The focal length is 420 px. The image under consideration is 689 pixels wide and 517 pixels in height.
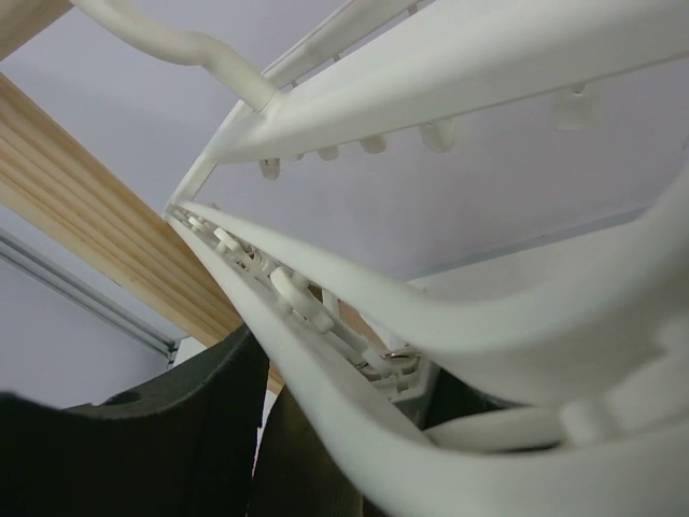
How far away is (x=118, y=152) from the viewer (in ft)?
1.875

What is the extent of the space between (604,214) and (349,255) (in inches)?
15.55

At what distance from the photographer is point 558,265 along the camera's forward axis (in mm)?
606

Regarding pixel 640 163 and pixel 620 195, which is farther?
pixel 620 195

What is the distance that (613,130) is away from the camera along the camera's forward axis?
0.523 metres

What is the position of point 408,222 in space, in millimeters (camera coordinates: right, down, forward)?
(101, -57, 650)

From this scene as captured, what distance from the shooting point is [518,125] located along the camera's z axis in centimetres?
52.3

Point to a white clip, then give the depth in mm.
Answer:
(404, 360), 97 mm

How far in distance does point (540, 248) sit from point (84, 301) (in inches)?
31.94

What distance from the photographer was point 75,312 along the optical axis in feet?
2.582

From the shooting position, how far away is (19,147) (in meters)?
0.195

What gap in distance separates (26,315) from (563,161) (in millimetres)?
876

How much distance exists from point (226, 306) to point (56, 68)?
416 mm

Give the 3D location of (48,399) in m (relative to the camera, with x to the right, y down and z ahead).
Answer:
(-0.499, 0.237, 0.706)

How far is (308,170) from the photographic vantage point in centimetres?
58.3

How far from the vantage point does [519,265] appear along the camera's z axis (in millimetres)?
636

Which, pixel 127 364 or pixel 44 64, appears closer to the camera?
pixel 44 64

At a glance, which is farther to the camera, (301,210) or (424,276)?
(424,276)
